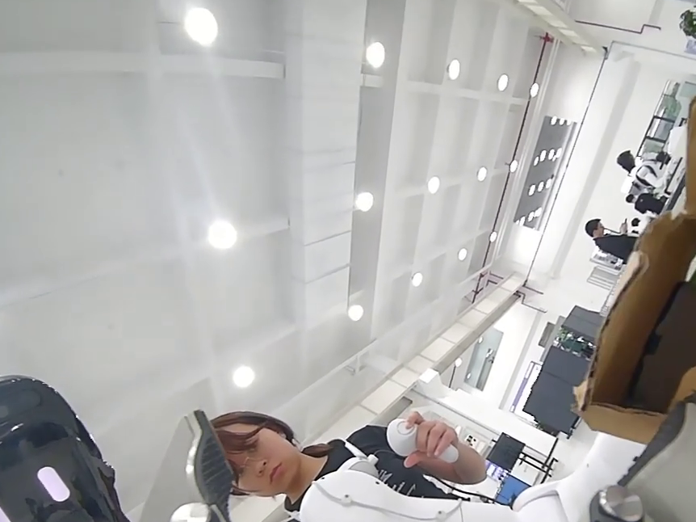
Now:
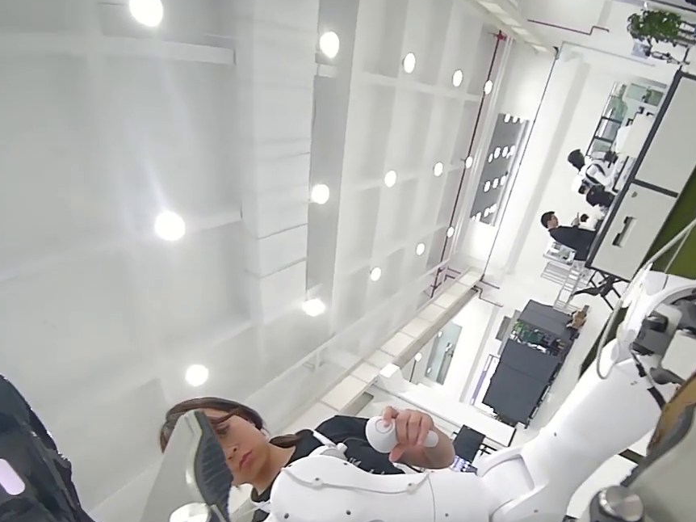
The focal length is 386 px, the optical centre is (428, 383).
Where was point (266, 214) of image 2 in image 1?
[312, 222]
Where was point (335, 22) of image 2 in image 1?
[381, 33]
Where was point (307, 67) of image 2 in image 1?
[353, 78]
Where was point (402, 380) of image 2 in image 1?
[441, 385]
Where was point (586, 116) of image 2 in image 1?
[637, 116]
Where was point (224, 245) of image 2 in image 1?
[272, 252]
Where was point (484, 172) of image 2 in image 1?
[529, 176]
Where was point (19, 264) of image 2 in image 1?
[85, 270]
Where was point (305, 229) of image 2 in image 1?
[349, 236]
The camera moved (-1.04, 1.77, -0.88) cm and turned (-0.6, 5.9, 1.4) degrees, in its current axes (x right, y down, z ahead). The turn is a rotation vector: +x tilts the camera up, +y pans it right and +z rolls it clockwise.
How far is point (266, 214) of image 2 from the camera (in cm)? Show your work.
Same point in image 1: (312, 222)
Lens distortion: small
Corrected for the turn = (312, 222) rotated by (0.6, -5.9, -1.4) degrees = (262, 214)
Disparity in x = 262 − 266 = -4 px, too small to triangulate
Estimated depth ≈ 382.0 cm
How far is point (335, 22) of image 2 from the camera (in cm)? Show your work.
Same point in image 1: (381, 33)
Lens distortion: too large to triangulate
Estimated depth ≈ 354.0 cm
